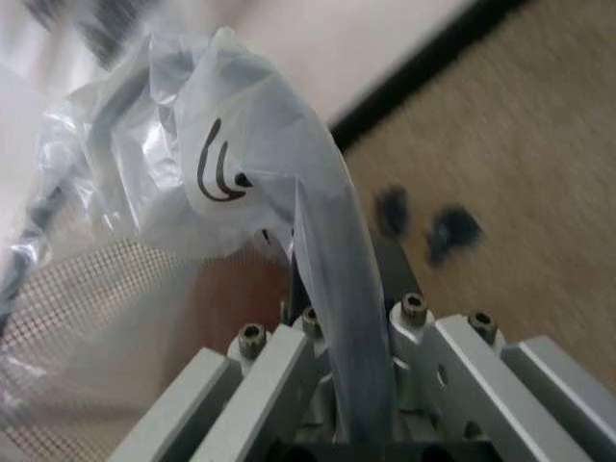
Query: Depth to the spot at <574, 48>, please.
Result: 321 mm
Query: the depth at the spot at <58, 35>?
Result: 292 mm
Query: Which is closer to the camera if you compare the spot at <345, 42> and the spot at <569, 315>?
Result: the spot at <569, 315>
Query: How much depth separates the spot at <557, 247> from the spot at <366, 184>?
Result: 158 mm
